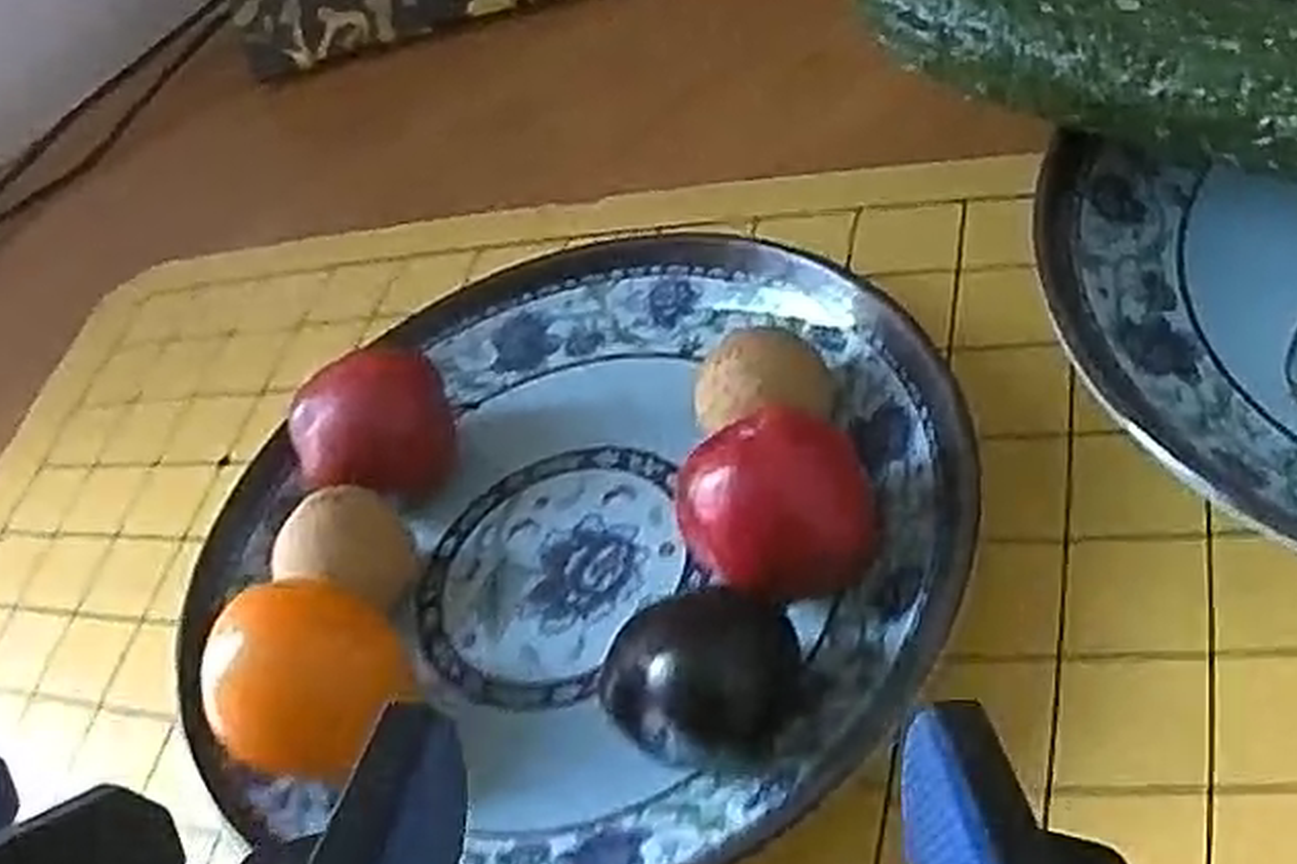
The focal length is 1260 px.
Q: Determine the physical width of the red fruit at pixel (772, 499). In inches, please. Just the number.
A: 1.1
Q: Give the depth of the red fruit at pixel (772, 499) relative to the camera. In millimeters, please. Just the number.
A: 186
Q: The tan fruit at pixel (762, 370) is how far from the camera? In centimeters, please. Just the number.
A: 21.0
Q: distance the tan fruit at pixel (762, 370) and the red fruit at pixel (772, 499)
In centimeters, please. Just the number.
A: 3.1
